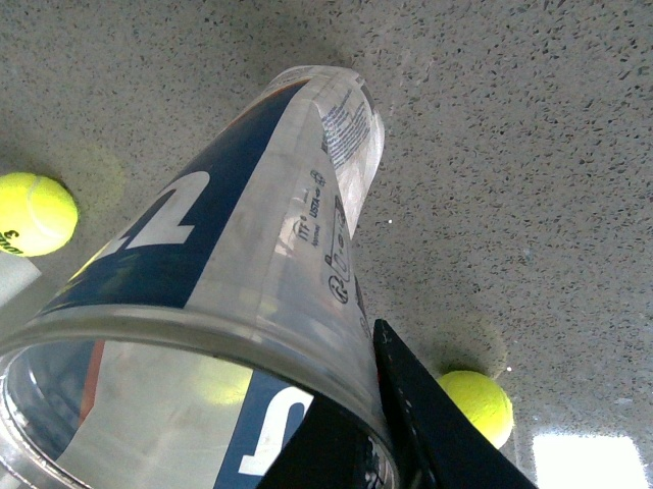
At what distance from the camera does pixel (152,130) appear?
11.5 inches
At what distance from the camera does pixel (253,286) appear?
2.5 inches
At what distance from the camera does pixel (532,157) appear?
9.0 inches
At what distance from the camera does pixel (517,230) appear?
10.2 inches
